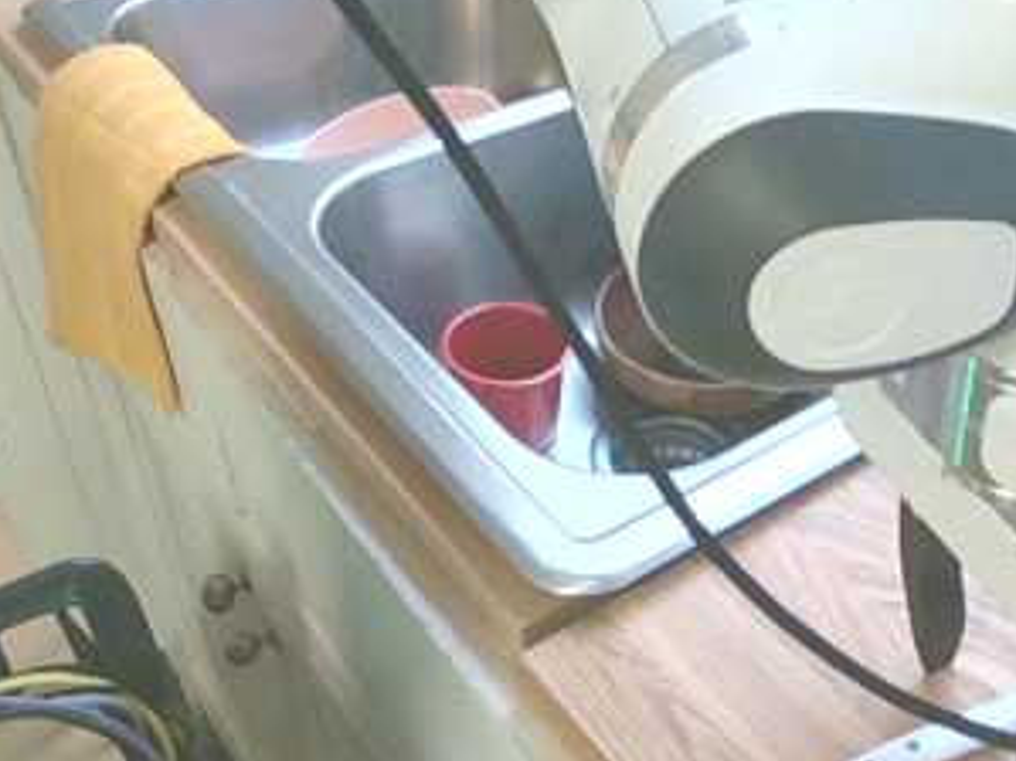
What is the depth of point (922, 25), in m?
0.325
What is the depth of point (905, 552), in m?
0.543
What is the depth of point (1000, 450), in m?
0.398
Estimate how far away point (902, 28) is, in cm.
32.6
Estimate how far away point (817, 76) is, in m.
0.325
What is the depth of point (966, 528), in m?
0.474
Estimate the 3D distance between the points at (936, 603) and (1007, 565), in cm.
9.5
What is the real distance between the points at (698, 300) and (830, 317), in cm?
3.3
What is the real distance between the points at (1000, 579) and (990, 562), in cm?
0.7
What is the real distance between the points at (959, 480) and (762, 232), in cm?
18.9
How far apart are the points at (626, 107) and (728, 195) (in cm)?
5.6
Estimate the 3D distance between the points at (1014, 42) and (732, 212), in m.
0.080
